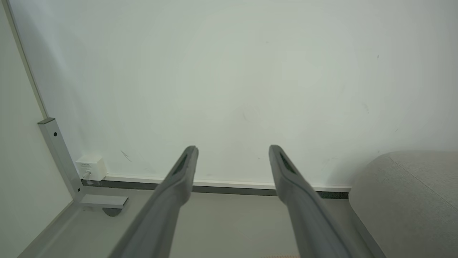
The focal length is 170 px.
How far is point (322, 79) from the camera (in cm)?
56.7
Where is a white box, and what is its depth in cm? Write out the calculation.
Pixel: (89, 163)
Opposite edges: (88, 154), (95, 180)
Size in pixels = √((95 − 88)² + (180 − 154)²) = 27 px
Real size ≈ 10.9 cm
Distance = focal length × real size / size in pixels = 170 × 10.9 / 27 = 68.6 cm
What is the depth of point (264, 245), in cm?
59.1
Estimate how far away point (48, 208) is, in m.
0.510
